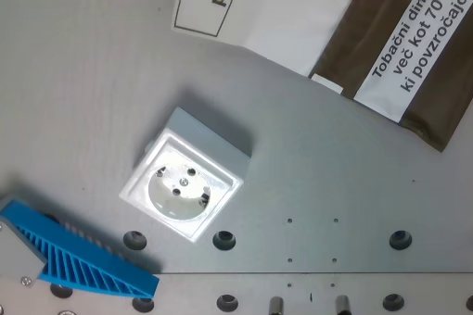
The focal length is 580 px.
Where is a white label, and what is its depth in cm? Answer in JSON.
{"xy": [429, 22], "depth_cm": 35.9}
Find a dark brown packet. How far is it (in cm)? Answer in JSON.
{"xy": [433, 115], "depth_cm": 37.8}
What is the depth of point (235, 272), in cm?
45.8
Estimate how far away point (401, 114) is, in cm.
38.5
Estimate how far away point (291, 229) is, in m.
0.440
